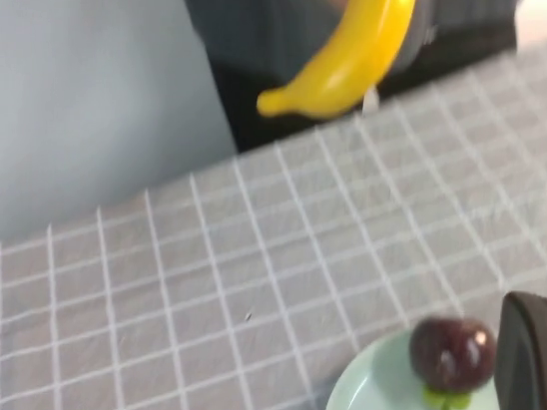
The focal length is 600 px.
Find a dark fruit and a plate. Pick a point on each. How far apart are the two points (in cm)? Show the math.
Dark fruit: pixel (453, 350), depth ≈ 43.7 cm
Plate: pixel (375, 403), depth ≈ 47.0 cm
Difference across the image ≈ 7.2 cm
Depth difference = 47.0 − 43.7 = 3.3 cm
Straight-line distance = √(difference across the image² + depth difference²) = √(7.2² + 3.3²) = 7.9 cm
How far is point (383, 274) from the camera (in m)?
0.549
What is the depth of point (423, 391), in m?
0.470
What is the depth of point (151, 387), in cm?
49.3
